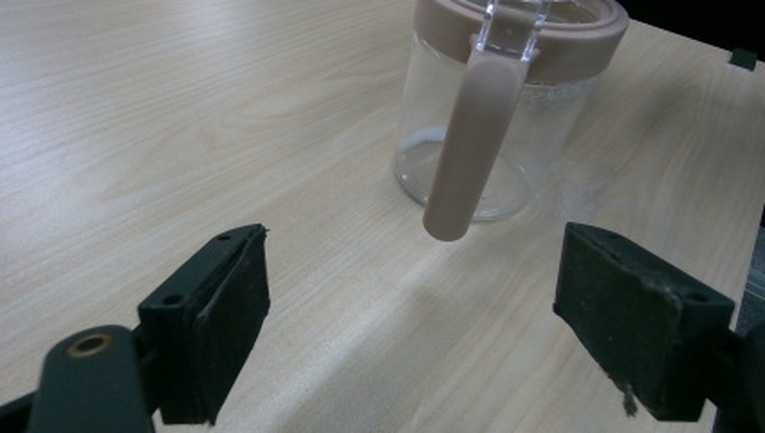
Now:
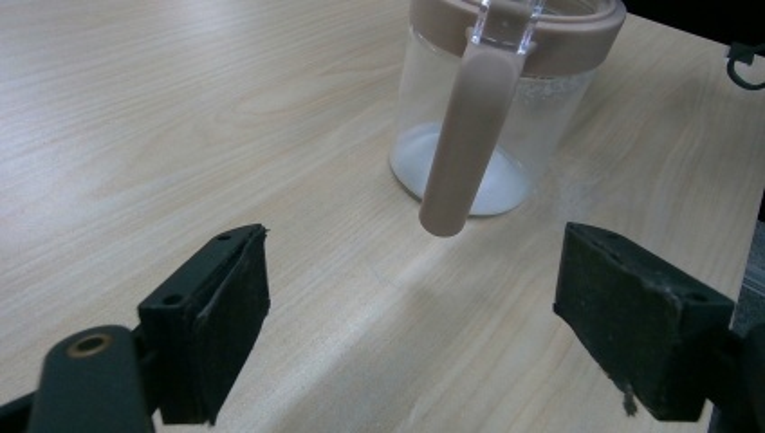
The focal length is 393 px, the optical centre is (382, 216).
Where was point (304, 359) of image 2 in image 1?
[308, 362]
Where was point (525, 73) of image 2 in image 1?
[529, 79]
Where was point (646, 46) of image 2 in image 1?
[648, 52]
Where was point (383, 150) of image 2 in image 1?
[386, 155]
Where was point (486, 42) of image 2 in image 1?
[490, 49]
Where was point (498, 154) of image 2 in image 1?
[502, 159]
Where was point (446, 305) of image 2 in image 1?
[449, 309]
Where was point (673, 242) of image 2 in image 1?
[676, 248]
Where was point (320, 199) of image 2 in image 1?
[324, 203]
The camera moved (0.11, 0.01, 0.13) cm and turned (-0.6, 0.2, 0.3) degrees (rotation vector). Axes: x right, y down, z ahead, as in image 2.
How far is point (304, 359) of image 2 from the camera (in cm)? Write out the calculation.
Match in image 1: (308, 362)
Lens distortion: small
Corrected for the turn = (308, 362) rotated by (0.6, -0.2, -0.3) degrees = (308, 358)
Parallax in x = 308 - 304 = 4 px, too small to triangulate
Estimated depth ~ 13.8 cm
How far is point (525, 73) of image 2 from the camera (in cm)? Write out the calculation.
Match in image 1: (529, 79)
Lens distortion: small
Corrected for the turn = (529, 79) rotated by (0.6, -0.2, -0.3) degrees = (527, 74)
Parallax in x = 527 - 525 = 2 px, too small to triangulate
Estimated depth ~ 13.2 cm
